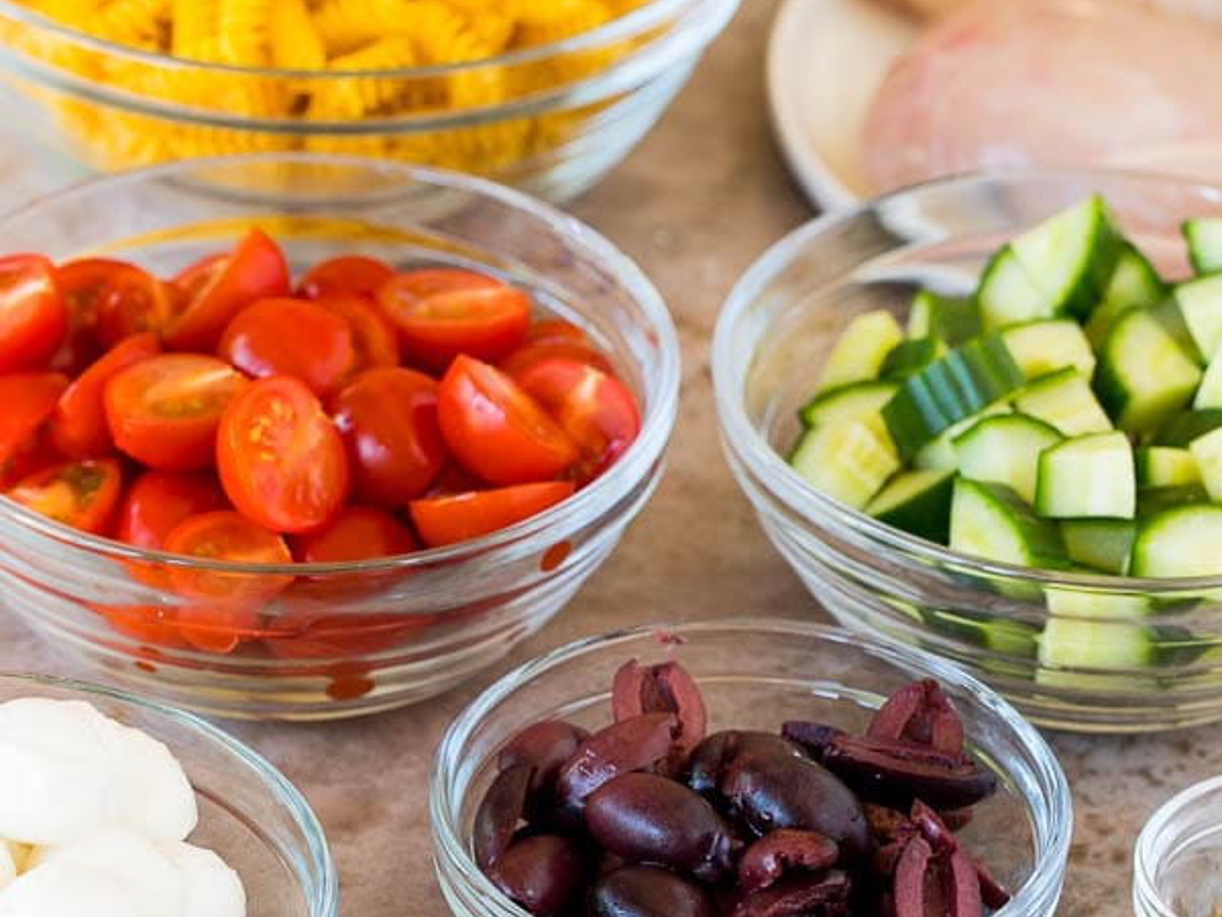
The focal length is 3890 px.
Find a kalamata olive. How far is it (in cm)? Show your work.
Location: (660, 824)
Endpoints: (589, 797), (734, 852)
Size in pixels = sqrt((734 - 589)**2 + (852 - 797)**2) = 155 px
Physical size ~ 2.5 cm
Depth = focal length * physical size / size in pixels = 3890 * 2.5 / 155 = 62.7 cm
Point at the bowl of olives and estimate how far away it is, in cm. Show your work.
Location: (748, 844)
Endpoints: (436, 832), (1066, 856)
Size in pixels = sqrt((1066 - 436)**2 + (856 - 832)**2) = 630 px
Physical size ~ 10.3 cm
Depth = focal length * physical size / size in pixels = 3890 * 10.3 / 630 = 63.6 cm
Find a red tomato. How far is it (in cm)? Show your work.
Location: (483, 510)
Endpoints: (416, 524), (575, 486)
Size in pixels = sqrt((575 - 416)**2 + (524 - 486)**2) = 163 px
Physical size ~ 3.0 cm
Depth = focal length * physical size / size in pixels = 3890 * 3.0 / 163 = 71.6 cm
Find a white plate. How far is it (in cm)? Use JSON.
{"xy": [874, 31], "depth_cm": 95.1}
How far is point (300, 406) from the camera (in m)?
0.696
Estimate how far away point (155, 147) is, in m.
0.809
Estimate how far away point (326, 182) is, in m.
0.798
